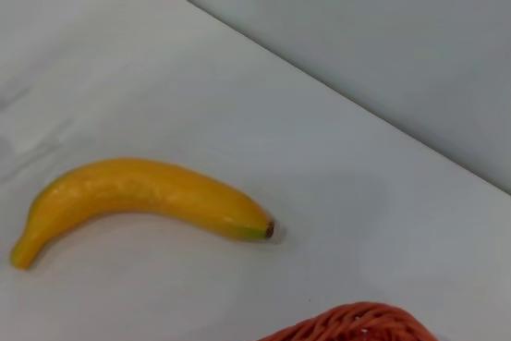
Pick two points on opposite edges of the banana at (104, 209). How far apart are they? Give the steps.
Actual size ≈ 14.8 cm
Endpoints: (27, 219), (240, 192)
Apparent size = √((240 − 27)² + (219 − 192)²) = 215 px
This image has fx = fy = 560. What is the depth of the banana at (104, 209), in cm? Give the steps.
Depth = focal length × actual size ÷ apparent size = 560 × 14.8 ÷ 215 = 38.5 cm
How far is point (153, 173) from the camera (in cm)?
39.2
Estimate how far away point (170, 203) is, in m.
0.390
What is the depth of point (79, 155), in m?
0.462
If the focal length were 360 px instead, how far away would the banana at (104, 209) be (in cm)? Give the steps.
Depth = focal length × actual size ÷ apparent size = 360 × 14.8 ÷ 215 = 24.8 cm
